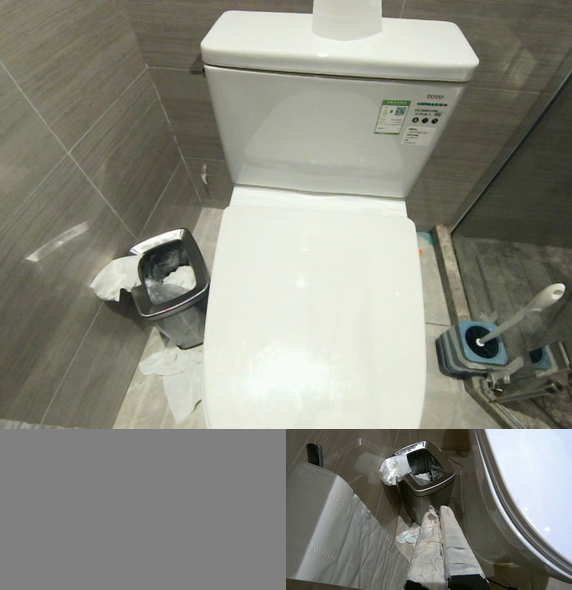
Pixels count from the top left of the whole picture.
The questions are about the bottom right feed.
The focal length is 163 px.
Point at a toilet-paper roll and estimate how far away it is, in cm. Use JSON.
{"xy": [300, 529], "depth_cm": 13.5}
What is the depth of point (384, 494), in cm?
59.6
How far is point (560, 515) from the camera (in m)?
0.306
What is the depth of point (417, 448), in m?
0.633
